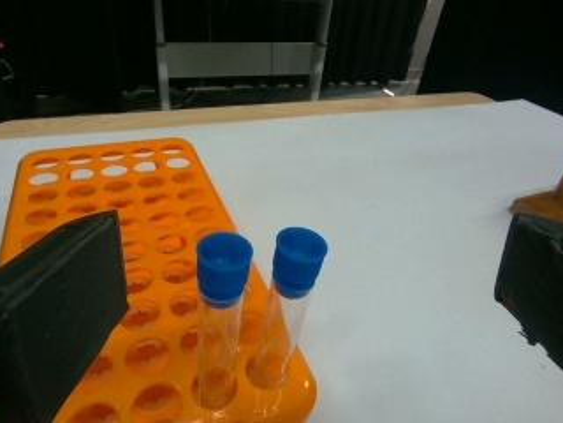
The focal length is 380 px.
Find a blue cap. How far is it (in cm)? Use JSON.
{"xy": [224, 247], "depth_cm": 11.2}
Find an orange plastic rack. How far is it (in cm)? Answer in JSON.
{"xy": [143, 178], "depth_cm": 26.5}
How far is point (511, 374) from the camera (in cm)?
22.3
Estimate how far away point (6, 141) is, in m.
0.38
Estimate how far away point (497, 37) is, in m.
1.25
